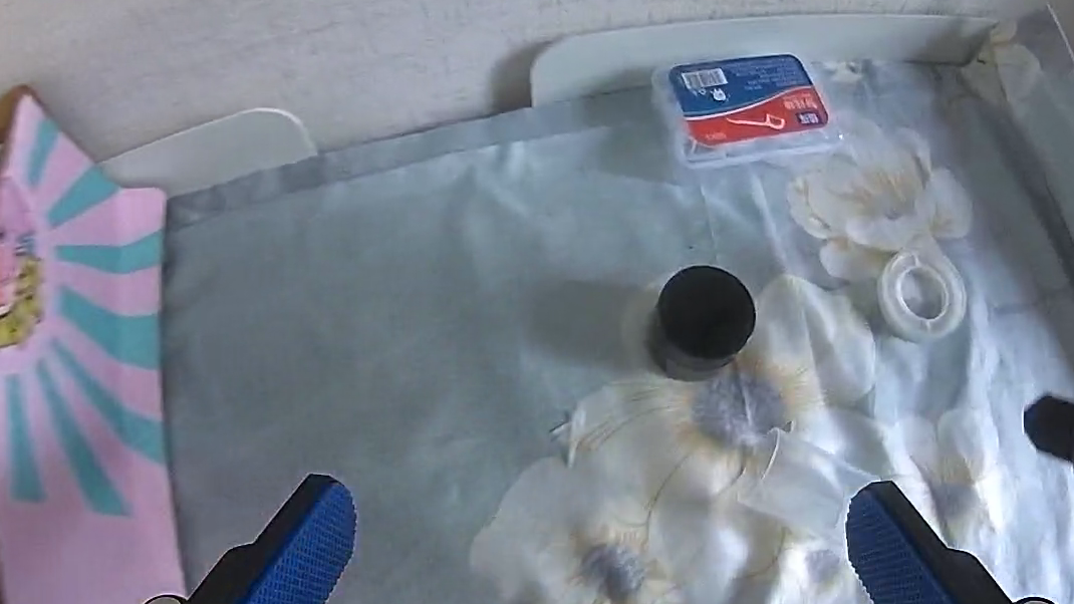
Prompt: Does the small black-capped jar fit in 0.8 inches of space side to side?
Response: nope

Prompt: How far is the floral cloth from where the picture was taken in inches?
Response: 7.7 inches

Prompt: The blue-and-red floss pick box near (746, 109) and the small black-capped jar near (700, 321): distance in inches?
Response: 4.2 inches

